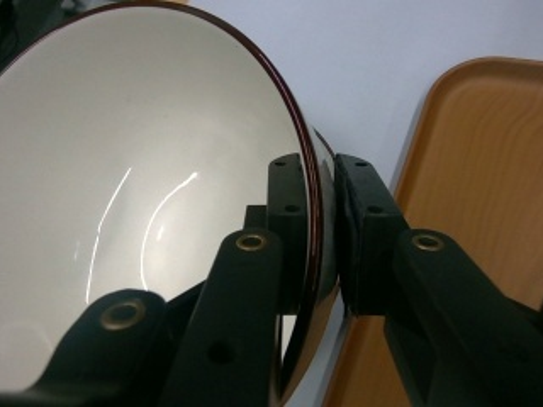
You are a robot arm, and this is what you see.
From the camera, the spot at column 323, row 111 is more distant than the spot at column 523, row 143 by 5.5 centimeters.
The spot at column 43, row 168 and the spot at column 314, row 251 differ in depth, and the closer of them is the spot at column 314, row 251.
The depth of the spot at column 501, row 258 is 18.1 centimeters.
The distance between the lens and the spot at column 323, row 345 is 19.9 centimeters.
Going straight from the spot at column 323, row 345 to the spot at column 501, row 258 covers 10.4 centimeters.
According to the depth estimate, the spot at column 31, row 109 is 16.2 centimeters from the camera.
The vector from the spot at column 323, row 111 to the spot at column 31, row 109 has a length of 16.5 centimeters.
